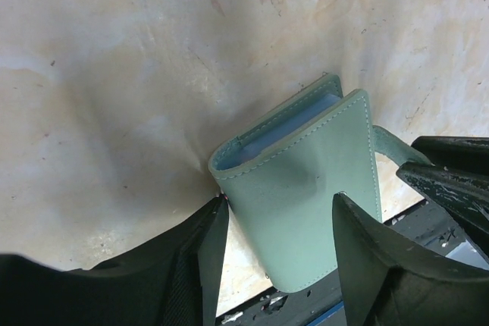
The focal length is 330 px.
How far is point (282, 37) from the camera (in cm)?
13.2
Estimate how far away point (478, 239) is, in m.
0.156
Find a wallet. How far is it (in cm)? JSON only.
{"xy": [298, 159], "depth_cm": 13.7}
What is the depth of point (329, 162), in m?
0.147
